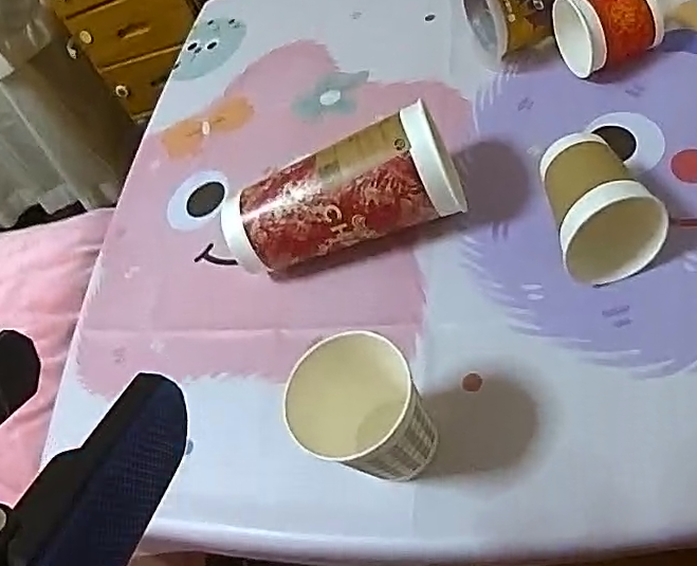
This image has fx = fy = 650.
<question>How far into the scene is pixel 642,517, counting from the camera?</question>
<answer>0.366 metres</answer>
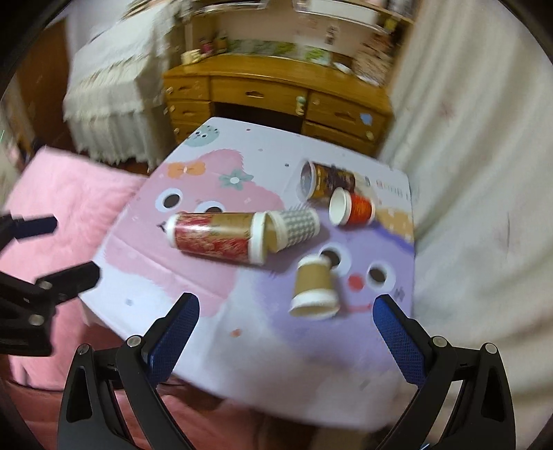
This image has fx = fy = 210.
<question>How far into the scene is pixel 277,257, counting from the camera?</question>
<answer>0.383 metres</answer>
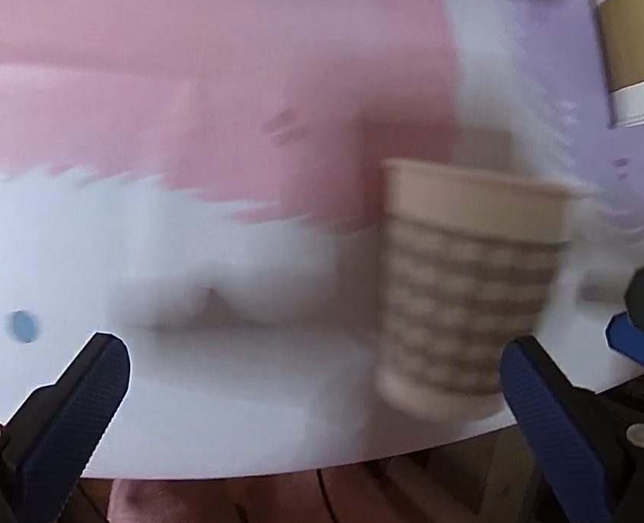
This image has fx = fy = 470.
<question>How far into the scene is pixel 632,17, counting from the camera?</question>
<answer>0.174 metres</answer>
